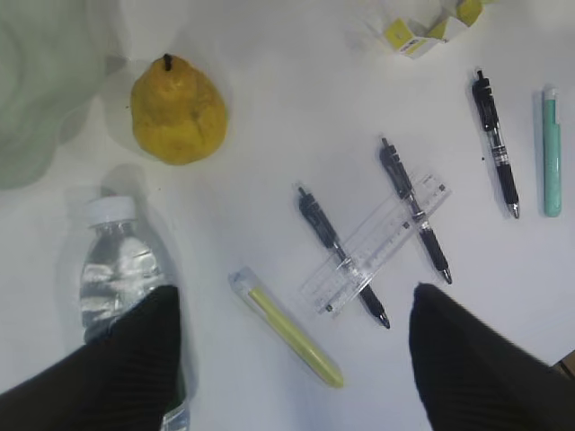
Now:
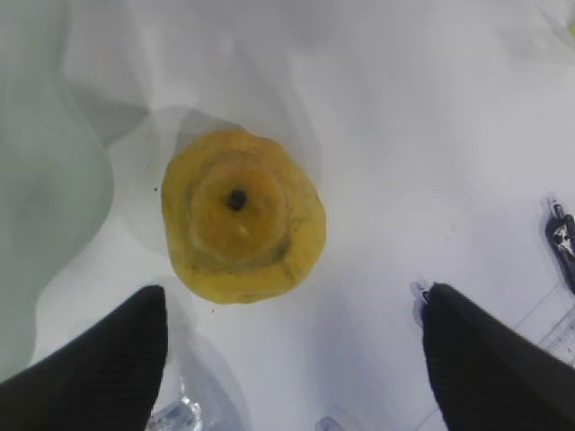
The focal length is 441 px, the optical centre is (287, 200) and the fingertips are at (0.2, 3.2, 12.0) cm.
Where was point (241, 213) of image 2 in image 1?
[170, 72]
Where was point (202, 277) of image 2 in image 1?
[151, 131]
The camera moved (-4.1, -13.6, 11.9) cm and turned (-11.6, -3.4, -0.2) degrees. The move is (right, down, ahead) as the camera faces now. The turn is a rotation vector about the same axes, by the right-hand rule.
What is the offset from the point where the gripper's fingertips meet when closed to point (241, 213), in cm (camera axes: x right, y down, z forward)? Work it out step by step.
Match in image 1: (170, 72)
Lens distortion: small
With the camera's turn undone = (170, 72) rotated by (11.6, 3.4, 0.2) degrees = (190, -30)
Parallax in y = -30 - 213 = -243 px
Pixels from centre = -30 - 200 = -230 px
Depth = (focal length · move down - pixels from centre · move ahead) / parallax = (441 · (-13.6) - (-230) · 11.9) / (-243) = (-5997.6 - (-2737)) / (-243) = -3260.6 / (-243) = 13.4 cm
Right of the camera = (x - centre x) · depth / focal length = (241 - 287) · 13.4 / 441 = -1.4 cm
Down from the camera = (y - centre y) · depth / focal length = (213 - 200) · 13.4 / 441 = 0.4 cm
From the fingertips = (right, down, depth) - fingertips = (-1.4, 0.4, 13.4) - (0.2, 3.2, 12.0) = (-1.6, -2.8, 1.4) cm
If I closed now, would that point be between the fingertips? no
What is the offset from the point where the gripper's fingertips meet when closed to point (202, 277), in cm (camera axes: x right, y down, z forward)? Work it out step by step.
Match in image 1: (151, 131)
Lens distortion: small
With the camera's turn undone = (151, 131) rotated by (11.6, 3.4, 0.2) degrees = (173, 37)
Parallax in y = 37 - 277 = -240 px
Pixels from centre = 37 - 200 = -163 px
Depth = (focal length · move down - pixels from centre · move ahead) / parallax = (441 · (-13.6) - (-163) · 11.9) / (-240) = (-5997.6 - (-1939.7)) / (-240) = -4057.9 / (-240) = 16.9 cm
Right of the camera = (x - centre x) · depth / focal length = (202 - 287) · 16.9 / 441 = -3.3 cm
Down from the camera = (y - centre y) · depth / focal length = (277 - 200) · 16.9 / 441 = 3.0 cm
From the fingertips = (right, down, depth) - fingertips = (-3.3, 3.0, 16.9) - (0.2, 3.2, 12.0) = (-3.5, -0.2, 4.9) cm
If I closed now, would that point be between the fingertips? no
